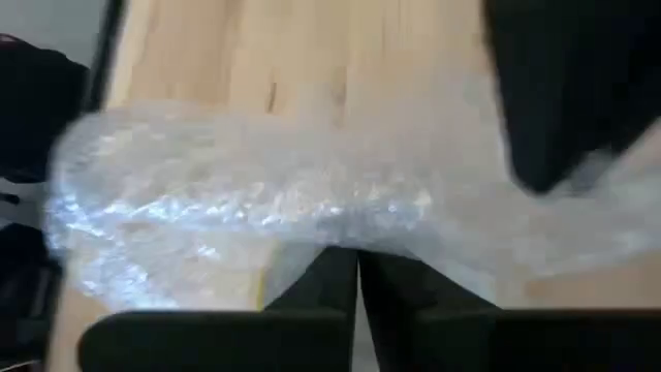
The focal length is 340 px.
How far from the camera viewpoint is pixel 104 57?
10.54 inches

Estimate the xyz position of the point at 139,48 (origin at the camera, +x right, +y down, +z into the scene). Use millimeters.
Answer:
(-154, -112, 268)

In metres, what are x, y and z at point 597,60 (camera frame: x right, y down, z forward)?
(0.053, -0.025, 0.066)

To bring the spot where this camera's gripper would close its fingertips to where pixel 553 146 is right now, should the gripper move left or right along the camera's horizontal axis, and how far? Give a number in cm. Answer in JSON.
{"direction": "right", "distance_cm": 4.1}

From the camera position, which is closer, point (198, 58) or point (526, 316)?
point (526, 316)

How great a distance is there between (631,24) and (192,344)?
9.0 centimetres

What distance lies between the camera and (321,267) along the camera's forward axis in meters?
0.074

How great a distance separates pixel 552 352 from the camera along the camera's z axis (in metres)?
0.035

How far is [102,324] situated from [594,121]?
9.6 cm

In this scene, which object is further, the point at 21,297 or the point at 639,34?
the point at 21,297

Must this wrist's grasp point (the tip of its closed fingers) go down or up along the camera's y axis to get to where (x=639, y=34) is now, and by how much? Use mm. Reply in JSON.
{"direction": "up", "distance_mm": 48}

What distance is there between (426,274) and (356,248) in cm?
2.1

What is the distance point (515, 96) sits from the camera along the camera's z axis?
2.99 inches

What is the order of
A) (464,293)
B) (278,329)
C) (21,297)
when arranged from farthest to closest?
(21,297) → (464,293) → (278,329)

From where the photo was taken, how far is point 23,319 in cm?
21.7

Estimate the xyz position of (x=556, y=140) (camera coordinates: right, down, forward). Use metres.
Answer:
(0.051, -0.011, 0.075)

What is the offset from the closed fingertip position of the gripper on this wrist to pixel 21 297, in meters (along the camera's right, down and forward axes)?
(-0.216, 0.055, 0.112)

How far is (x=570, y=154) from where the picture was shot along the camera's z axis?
0.078 meters

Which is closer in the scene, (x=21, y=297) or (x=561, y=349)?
(x=561, y=349)

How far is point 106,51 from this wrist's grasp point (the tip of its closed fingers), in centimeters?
28.1

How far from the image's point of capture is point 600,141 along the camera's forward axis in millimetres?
78

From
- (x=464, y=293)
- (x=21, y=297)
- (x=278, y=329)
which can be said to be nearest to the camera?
(x=278, y=329)

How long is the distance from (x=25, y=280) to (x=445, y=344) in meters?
0.290

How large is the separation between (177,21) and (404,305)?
0.296 m

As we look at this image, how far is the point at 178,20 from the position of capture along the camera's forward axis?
0.891ft

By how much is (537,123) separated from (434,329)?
5.3 centimetres

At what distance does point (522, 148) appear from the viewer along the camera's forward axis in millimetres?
80
